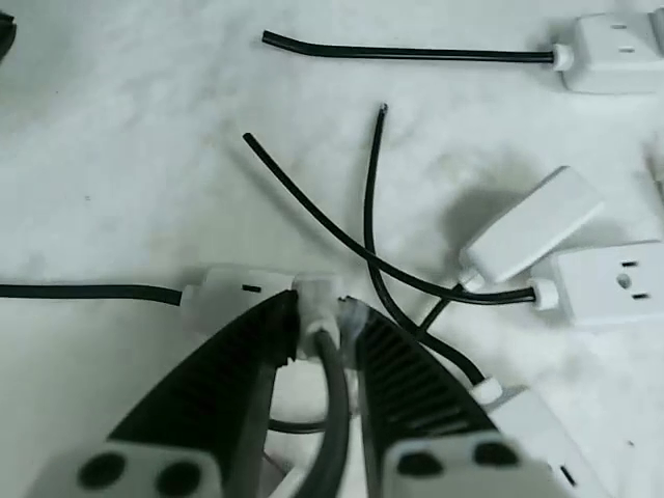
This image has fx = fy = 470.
Subtracting the depth of the white two-prong plug at (315, 296) from that of the white block at (532, 222) gives 33 millimetres.
Measured point to point, the spot at pixel (486, 94) and the white outlet socket at (234, 283) are 138 millimetres apart.
Relative to the camera, the white outlet socket at (234, 283) sits at a depth of 179 millimetres.
The segment joining the spot at pixel (31, 176) and the white block at (532, 222) has a length of 193 millimetres.
From the camera's viewpoint, the closer of the spot at pixel (486, 94) and the spot at pixel (185, 341) is the spot at pixel (185, 341).
In this image, the depth of the spot at pixel (358, 280) is roughly 185 millimetres.
